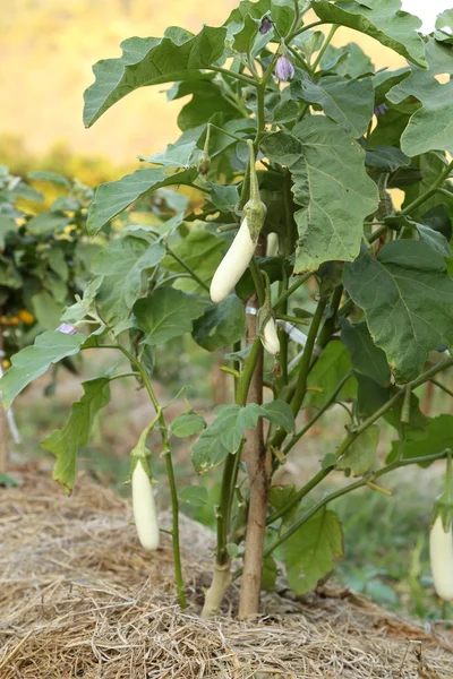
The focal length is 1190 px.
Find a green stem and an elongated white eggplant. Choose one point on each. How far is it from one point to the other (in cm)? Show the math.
Green stem: at (168, 471), depth ≈ 152.1 cm
Elongated white eggplant: at (144, 507), depth ≈ 146.9 cm
Gap in the image plane ≈ 4.7 cm
Depth gap = 152.1 - 146.9 = 5.2 cm
Straight-line distance = √(gap in the image plane² + depth gap²) = √(4.7² + 5.2²) = 7.0 cm
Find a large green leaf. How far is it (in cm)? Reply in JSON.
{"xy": [325, 189], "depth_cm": 129.7}
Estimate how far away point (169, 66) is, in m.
1.29
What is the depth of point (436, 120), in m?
1.27
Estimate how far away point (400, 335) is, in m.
1.36
